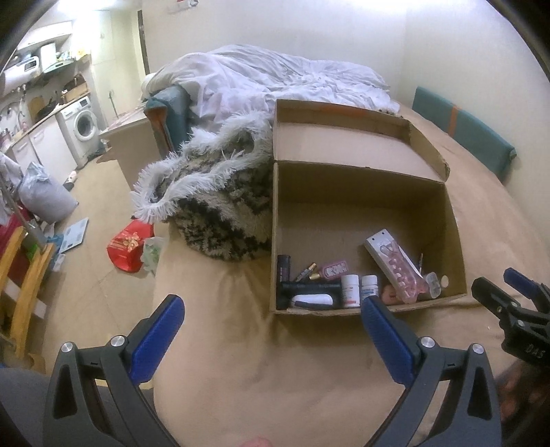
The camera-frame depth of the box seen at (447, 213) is 10.0 inches.
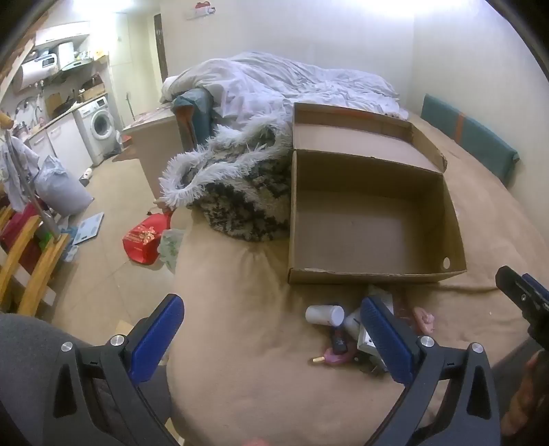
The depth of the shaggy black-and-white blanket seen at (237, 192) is 13.6 inches.
